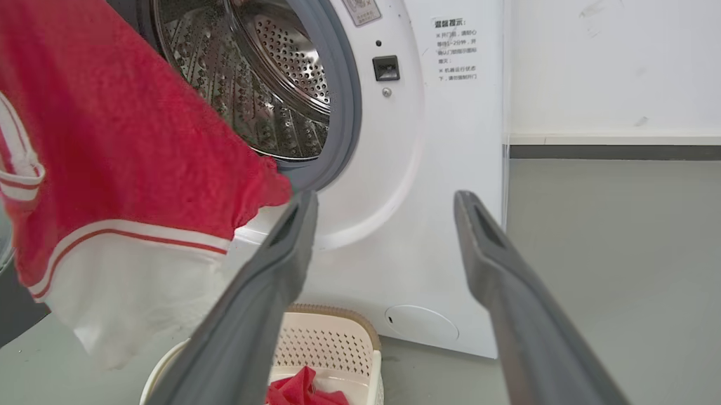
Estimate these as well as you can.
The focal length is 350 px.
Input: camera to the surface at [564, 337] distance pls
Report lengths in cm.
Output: I'd say 6.5 cm.
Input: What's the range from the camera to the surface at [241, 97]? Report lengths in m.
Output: Approximately 0.715 m.
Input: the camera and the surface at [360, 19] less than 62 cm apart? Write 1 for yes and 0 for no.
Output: 1
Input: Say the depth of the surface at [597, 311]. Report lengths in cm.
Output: That's 57.2 cm.
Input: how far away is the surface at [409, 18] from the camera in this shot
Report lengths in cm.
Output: The camera is 25.1 cm from the surface at [409, 18].
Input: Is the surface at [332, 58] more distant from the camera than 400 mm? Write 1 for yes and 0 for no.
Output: 0
